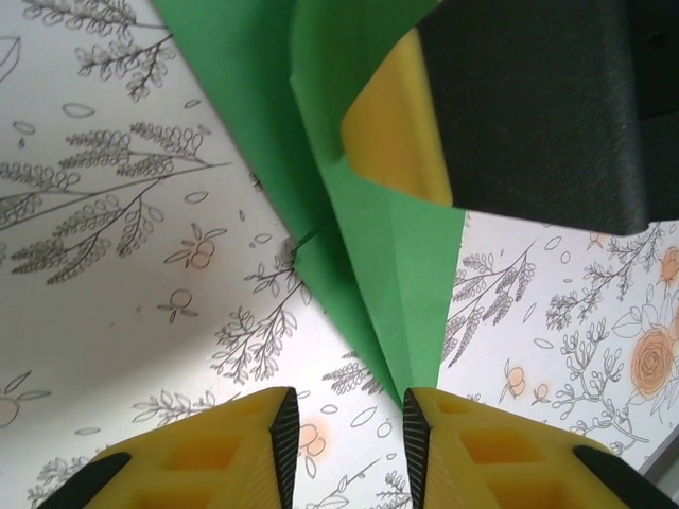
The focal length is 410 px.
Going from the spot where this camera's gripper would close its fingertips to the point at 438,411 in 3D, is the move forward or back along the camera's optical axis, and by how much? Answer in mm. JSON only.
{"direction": "back", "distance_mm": 18}

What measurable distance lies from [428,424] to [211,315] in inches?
3.11

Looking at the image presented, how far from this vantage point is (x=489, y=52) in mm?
71

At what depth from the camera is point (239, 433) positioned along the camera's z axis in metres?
0.070

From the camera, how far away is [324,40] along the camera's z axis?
11.6 cm

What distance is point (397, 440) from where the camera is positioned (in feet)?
0.526

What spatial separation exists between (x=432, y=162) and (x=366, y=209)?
0.049m

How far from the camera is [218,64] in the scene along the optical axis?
12.2 centimetres

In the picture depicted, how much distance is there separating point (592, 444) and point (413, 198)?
0.092m

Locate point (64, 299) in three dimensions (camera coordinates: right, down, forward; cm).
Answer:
(-7.6, 1.2, 11.1)

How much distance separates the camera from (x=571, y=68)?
0.064 meters

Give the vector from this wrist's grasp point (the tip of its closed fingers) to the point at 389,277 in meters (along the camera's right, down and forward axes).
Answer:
(0.014, -0.027, 0.048)

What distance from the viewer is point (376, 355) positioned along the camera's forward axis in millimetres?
151

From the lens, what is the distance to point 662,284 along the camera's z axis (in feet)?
0.760

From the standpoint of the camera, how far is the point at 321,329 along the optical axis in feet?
0.471

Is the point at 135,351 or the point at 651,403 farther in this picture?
the point at 651,403

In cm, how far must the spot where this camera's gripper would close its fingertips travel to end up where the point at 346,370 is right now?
5.6

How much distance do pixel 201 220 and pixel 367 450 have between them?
0.339ft

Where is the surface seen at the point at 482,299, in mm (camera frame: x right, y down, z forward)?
(59, 19, 174)

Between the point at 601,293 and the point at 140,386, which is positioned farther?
the point at 601,293

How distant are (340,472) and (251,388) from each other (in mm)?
49

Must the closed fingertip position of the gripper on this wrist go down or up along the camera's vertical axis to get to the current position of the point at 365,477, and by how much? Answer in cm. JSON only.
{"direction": "down", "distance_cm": 5.0}

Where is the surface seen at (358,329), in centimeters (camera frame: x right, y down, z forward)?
(0.5, 2.6, 14.7)

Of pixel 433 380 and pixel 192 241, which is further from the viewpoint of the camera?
pixel 433 380

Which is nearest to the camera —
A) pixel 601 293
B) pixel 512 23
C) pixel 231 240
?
pixel 512 23

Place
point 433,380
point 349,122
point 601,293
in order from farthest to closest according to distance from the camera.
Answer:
point 601,293 → point 433,380 → point 349,122

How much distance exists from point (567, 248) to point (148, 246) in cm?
18.0
